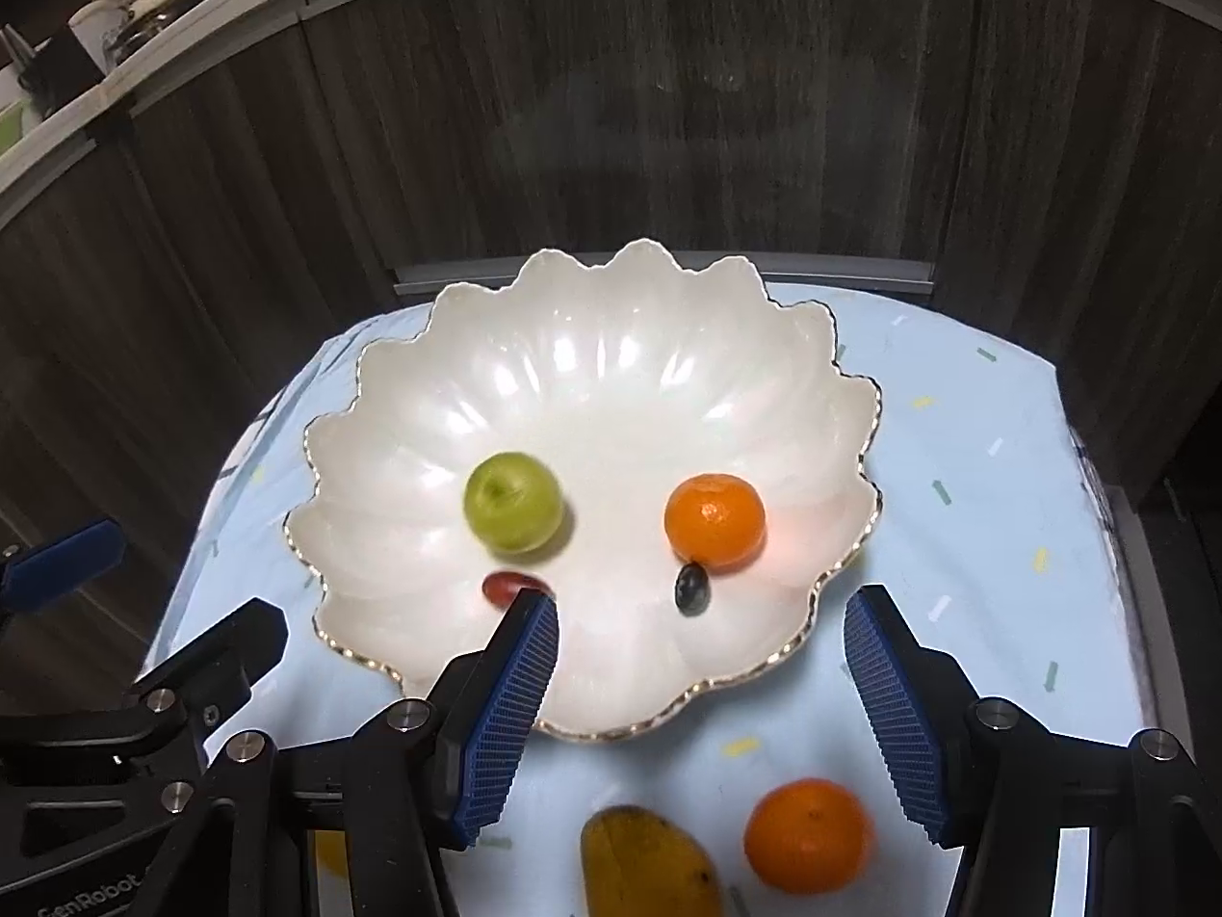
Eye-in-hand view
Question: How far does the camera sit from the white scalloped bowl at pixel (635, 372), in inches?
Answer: 14 in

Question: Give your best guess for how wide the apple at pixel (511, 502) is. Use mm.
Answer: 49 mm

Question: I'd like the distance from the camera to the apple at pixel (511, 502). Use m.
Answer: 0.26 m

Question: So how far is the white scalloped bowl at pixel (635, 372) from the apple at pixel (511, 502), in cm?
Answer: 12 cm

